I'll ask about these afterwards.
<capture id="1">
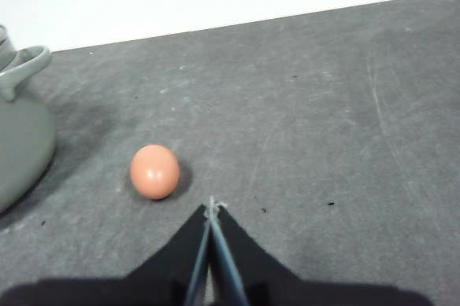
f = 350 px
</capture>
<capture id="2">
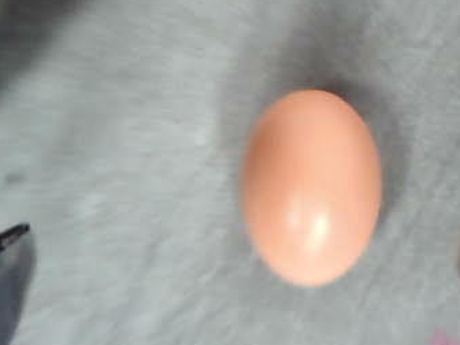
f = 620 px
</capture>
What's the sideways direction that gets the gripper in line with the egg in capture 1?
left
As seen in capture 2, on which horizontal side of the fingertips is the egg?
right
